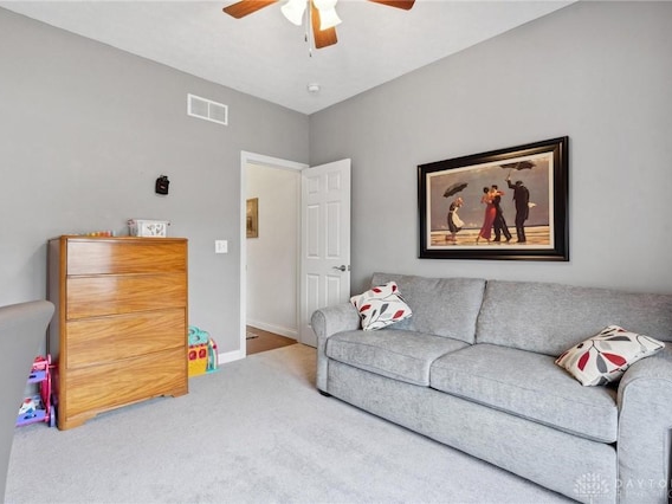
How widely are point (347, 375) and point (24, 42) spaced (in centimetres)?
321

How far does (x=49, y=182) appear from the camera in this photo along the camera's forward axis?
100 inches

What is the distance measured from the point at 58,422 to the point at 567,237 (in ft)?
11.3

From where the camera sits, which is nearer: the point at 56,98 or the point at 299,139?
the point at 56,98

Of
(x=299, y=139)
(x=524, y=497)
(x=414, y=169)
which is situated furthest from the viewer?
(x=299, y=139)

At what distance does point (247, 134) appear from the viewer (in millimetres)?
3715

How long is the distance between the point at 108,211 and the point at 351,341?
214 cm

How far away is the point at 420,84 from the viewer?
10.7 feet

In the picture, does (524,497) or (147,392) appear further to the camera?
(147,392)

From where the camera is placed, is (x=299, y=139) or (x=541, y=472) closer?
(x=541, y=472)

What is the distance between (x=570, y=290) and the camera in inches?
89.6

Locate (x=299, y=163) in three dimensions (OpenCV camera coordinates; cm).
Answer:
(-42, -102, 420)

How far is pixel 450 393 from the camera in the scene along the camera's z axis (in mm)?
2021

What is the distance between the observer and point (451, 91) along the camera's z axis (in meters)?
3.06

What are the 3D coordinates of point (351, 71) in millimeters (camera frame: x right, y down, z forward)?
(140, -1614, 3263)

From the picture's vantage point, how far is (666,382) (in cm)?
142

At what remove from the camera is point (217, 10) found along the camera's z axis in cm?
242

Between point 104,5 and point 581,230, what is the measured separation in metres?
3.47

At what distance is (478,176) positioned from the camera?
2.89 metres

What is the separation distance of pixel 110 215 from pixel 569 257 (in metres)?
3.37

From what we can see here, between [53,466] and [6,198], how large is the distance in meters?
1.74

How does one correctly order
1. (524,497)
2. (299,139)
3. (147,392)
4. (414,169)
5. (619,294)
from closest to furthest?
1. (524,497)
2. (619,294)
3. (147,392)
4. (414,169)
5. (299,139)

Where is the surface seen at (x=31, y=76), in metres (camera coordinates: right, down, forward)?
(-2.12, -1.22, 2.48)
